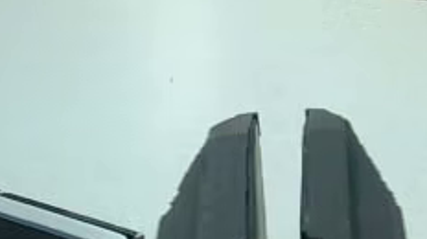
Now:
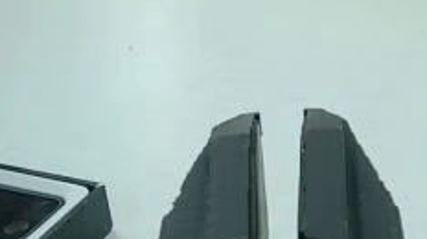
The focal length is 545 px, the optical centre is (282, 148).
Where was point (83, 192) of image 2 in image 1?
out of view
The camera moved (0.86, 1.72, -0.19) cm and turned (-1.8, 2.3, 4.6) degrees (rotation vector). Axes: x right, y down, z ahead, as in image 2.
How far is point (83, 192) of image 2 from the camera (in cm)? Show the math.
In image 1: out of view, so can't triangulate
Estimated depth ≈ 20.2 cm
